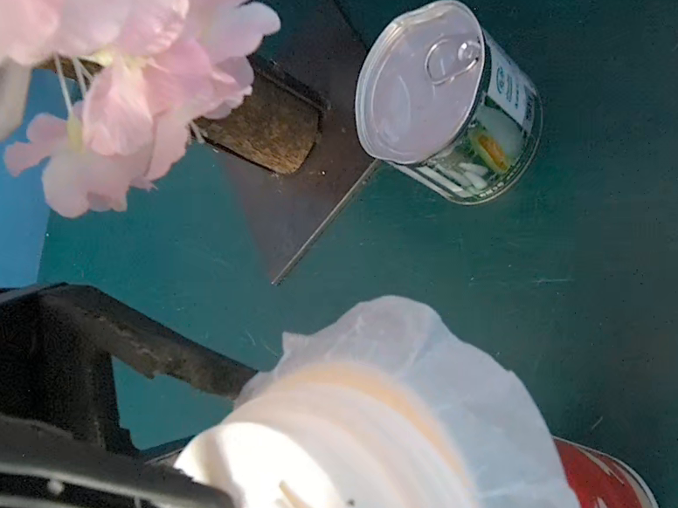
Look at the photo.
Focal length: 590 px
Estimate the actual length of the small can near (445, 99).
97 millimetres
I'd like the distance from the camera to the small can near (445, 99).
274 millimetres
